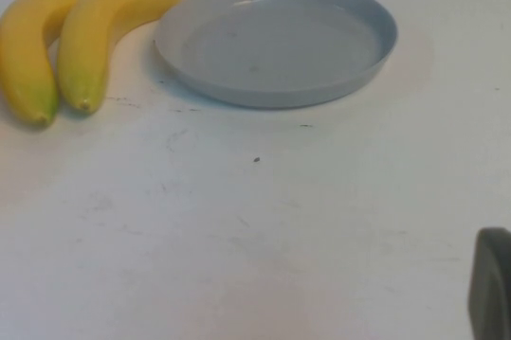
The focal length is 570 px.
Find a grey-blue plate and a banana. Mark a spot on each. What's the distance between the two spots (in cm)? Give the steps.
Grey-blue plate: at (272, 42), depth: about 46.5 cm
Banana: at (123, 4), depth: about 45.1 cm
Offset across the image: about 11.8 cm
Depth offset = 46.5 - 45.1 = 1.4 cm
Distance = sqrt(offset across the image^2 + depth offset^2) = sqrt(11.8^2 + 1.4^2) = 11.9 cm
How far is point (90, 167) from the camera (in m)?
0.356
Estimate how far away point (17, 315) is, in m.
0.274
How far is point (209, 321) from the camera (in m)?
0.272
